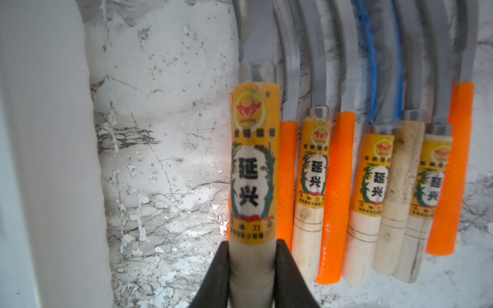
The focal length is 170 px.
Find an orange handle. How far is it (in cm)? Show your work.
Pixel: (338, 193)
Edge pixels: (327, 284), (347, 112)
Size in the image = sqrt((347 - 327)^2 + (284 - 112)^2) = 173 px
Physical size ≈ 14.0 cm
Distance = focal length * physical size / size in the image = 170 * 14.0 / 173 = 13.8 cm
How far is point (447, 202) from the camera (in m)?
0.151
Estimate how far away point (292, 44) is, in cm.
13.4
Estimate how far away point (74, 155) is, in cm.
10.6
